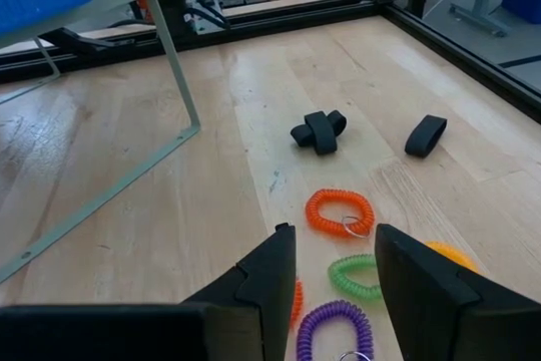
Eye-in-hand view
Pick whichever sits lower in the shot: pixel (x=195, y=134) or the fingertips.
The fingertips are lower in the shot.
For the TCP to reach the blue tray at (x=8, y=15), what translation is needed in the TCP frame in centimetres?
18.0 centimetres left, 8.1 centimetres up and 11.0 centimetres forward from the fingertips.
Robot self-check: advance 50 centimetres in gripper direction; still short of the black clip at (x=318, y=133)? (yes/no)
no
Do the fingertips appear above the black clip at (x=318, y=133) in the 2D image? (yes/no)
No.
